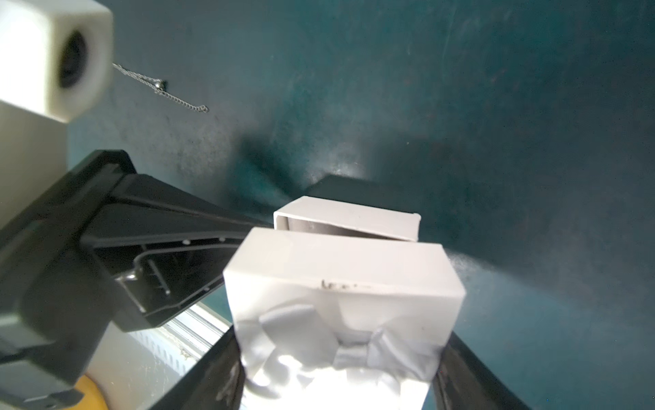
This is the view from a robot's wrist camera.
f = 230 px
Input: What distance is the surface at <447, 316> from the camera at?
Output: about 2.7 inches
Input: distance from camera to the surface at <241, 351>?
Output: about 3.0 inches
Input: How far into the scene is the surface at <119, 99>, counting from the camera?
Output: about 7.7 inches
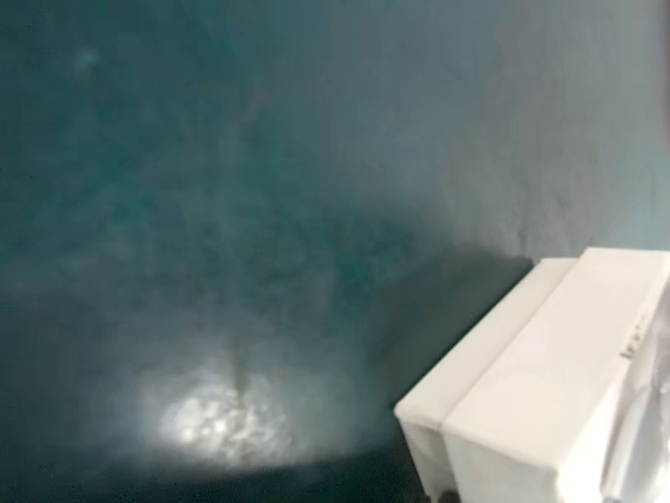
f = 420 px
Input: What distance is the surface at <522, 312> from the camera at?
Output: about 4.0 inches
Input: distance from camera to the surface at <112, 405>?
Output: about 2.4 inches
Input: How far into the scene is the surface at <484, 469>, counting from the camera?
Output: about 2.9 inches
